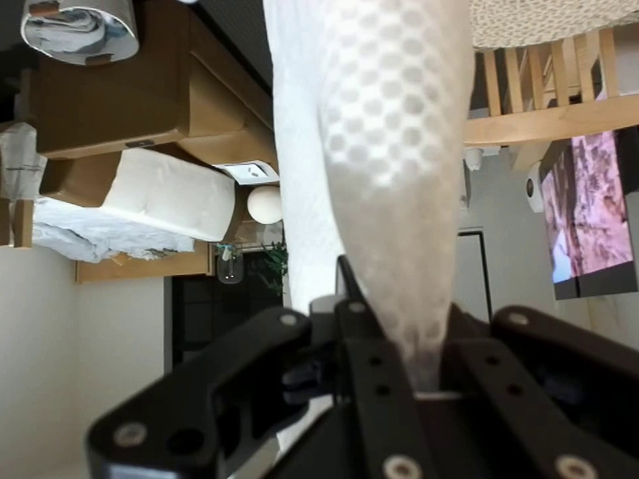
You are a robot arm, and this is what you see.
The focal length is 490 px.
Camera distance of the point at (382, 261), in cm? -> Somewhere near 13.2 cm.
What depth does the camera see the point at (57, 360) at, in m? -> The point at (57, 360) sits about 4.075 m away.
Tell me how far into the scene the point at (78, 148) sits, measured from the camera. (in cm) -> 196.0 cm or so.
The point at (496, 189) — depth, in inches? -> It's roughly 170.3 in from the lens.
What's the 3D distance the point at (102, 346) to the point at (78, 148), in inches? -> It's about 116.6 in.
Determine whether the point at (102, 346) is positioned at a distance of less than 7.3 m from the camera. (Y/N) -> Y
